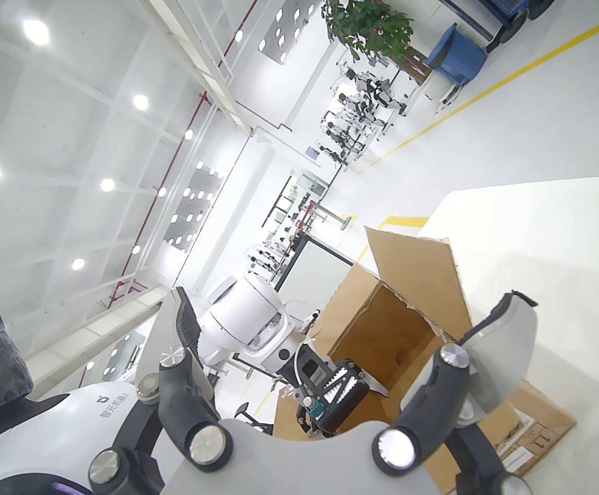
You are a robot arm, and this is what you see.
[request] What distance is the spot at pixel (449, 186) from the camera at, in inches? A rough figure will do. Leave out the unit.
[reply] 79
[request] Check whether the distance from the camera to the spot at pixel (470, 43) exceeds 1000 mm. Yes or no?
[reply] yes
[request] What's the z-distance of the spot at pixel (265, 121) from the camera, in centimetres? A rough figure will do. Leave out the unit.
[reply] 487
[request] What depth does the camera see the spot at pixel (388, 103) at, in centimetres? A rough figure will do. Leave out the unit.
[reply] 414
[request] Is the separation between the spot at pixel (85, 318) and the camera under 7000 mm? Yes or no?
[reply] yes
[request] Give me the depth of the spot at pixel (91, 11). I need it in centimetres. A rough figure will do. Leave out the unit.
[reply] 220
